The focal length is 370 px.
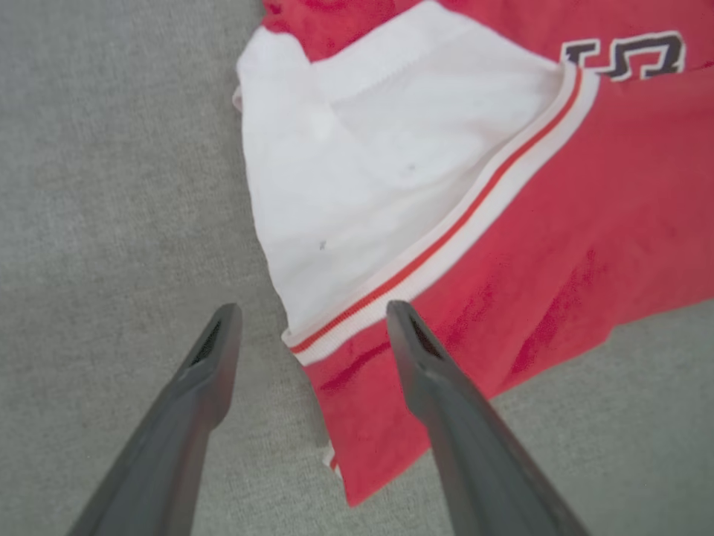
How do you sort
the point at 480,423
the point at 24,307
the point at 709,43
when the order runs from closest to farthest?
1. the point at 480,423
2. the point at 24,307
3. the point at 709,43

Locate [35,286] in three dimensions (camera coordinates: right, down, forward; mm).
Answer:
(-156, 10, 160)

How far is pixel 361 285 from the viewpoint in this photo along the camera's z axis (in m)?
0.168

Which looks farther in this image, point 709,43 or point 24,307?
point 709,43

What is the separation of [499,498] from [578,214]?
15.8 cm

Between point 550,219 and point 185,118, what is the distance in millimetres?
184

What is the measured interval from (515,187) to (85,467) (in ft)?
0.773

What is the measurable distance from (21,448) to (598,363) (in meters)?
0.272

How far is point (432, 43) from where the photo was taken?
0.592 ft

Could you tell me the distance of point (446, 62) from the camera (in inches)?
7.12

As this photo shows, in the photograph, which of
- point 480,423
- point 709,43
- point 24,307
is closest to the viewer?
point 480,423

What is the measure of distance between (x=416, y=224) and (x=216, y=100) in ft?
0.385

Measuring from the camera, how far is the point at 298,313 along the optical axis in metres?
0.168

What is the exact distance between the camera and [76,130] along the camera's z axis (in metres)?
0.170

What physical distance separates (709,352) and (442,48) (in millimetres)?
198

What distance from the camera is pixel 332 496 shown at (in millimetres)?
166

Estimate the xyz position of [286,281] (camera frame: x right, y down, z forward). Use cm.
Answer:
(-3.3, 0.6, 16.9)

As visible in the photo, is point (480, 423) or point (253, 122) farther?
point (253, 122)

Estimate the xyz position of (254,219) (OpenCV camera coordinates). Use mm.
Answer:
(-49, -23, 170)

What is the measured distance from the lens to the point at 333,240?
0.556ft

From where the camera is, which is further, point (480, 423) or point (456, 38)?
point (456, 38)

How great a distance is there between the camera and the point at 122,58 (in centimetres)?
17.7

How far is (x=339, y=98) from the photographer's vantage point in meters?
0.175
